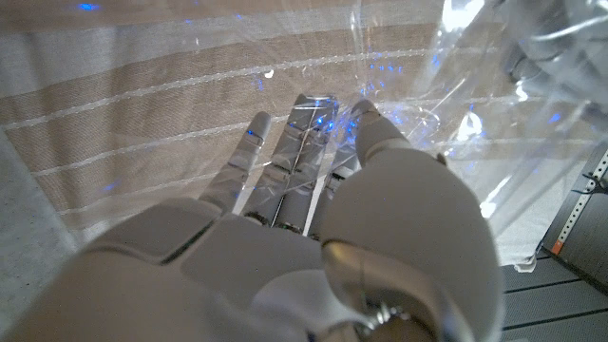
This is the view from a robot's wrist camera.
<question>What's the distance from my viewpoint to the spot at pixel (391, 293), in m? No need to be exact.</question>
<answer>Approximately 0.05 meters.</answer>
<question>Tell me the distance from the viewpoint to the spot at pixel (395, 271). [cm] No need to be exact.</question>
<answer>Approximately 5 centimeters.</answer>
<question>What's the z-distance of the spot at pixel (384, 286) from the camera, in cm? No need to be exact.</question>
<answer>Approximately 5 centimeters.</answer>
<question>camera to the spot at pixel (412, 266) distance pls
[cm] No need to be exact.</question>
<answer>Approximately 5 centimeters.</answer>
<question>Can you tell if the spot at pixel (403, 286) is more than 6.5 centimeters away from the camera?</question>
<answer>No.</answer>
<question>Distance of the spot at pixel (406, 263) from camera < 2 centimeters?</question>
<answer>No.</answer>
